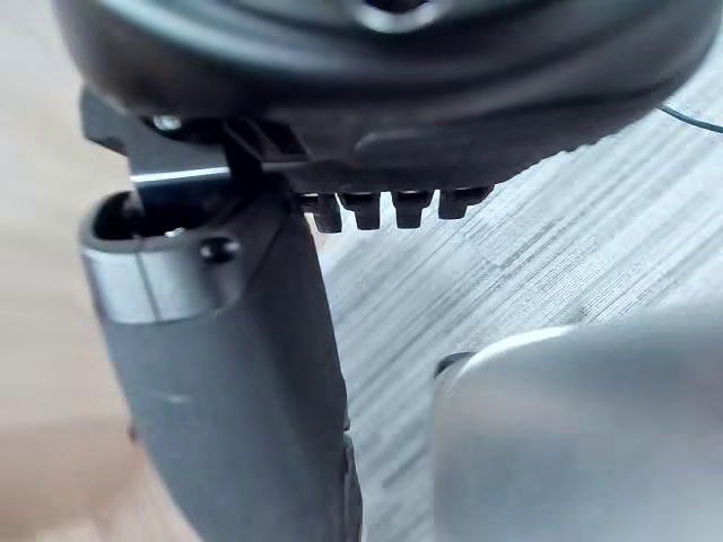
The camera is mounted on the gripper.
depth of pixel x=339, y=422 (mm): 86
distance from camera to pixel x=366, y=223 (mm): 147
depth to pixel x=181, y=407 (mm): 54
direct distance pixel x=468, y=242–pixel x=546, y=250 (mm): 122
camera depth of pixel x=546, y=250 (mm): 553
pixel x=381, y=96 / pixel x=339, y=422 distance (mm): 73
